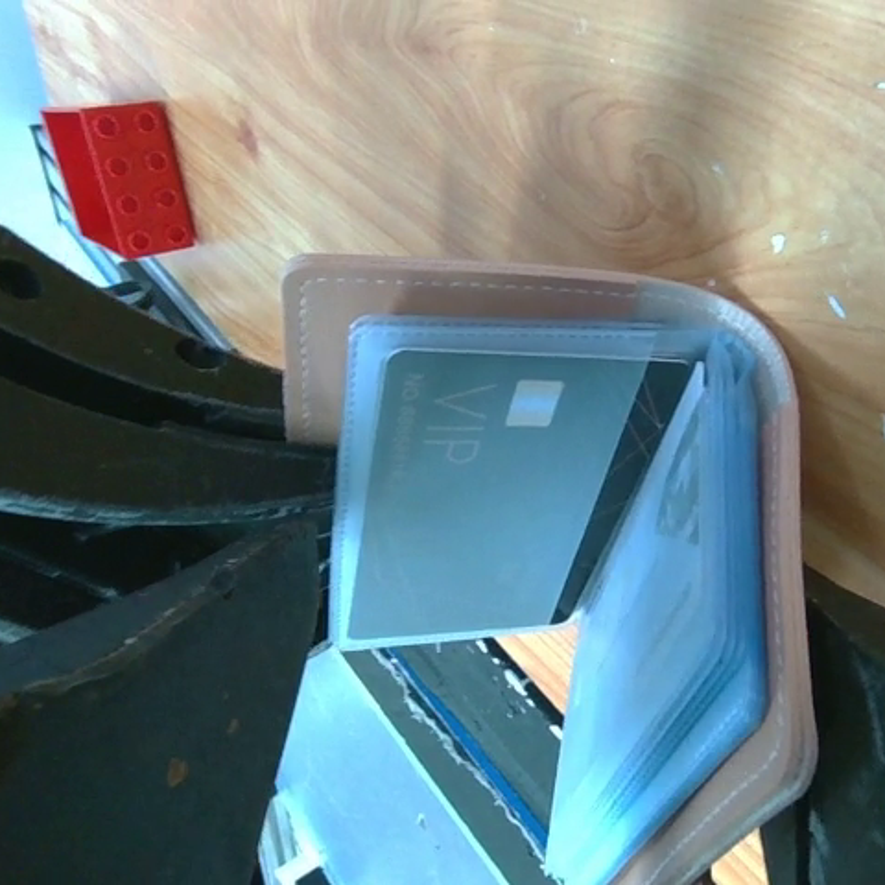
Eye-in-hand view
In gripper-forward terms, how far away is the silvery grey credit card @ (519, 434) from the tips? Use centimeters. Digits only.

1.0

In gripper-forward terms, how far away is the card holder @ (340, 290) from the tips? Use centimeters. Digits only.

1.4

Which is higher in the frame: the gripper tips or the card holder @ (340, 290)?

the card holder @ (340, 290)

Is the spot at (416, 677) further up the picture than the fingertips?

no

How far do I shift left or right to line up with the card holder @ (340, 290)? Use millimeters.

left by 26

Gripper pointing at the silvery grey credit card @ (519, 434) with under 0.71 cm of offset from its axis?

no

